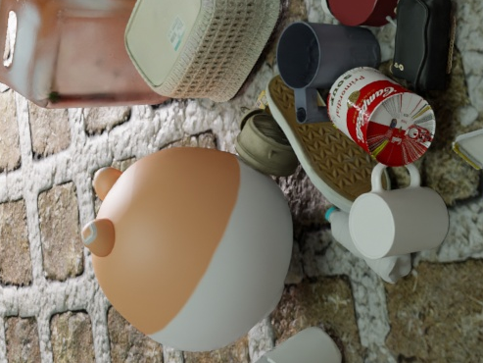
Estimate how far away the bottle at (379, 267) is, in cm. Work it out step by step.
Edges: (324, 217), (408, 274)
True span: about 12.5 cm
Apparent span = sqrt((408 - 324)^2 + (274 - 217)^2) = 102 px
Focal length: about 900 px
Depth = focal length * true span / apparent span = 900 * 12.5 / 102 = 110.3 cm
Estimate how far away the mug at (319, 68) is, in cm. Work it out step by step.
Edges: (275, 60), (381, 60)
True span: about 13.1 cm
Apparent span = 381 - 275 = 106 px
Depth = focal length * true span / apparent span = 900 * 13.1 / 106 = 111.2 cm
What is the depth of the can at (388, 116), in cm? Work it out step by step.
Edges: (337, 78), (425, 152)
True span: about 13.3 cm
Apparent span = sqrt((425 - 337)^2 + (152 - 78)^2) = 115 px
Depth = focal length * true span / apparent span = 900 * 13.3 / 115 = 104.1 cm
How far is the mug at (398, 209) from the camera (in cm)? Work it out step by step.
Edges: (348, 214), (448, 214)
True span: about 11.5 cm
Apparent span = 448 - 348 = 100 px
Depth = focal length * true span / apparent span = 900 * 11.5 / 100 = 103.5 cm
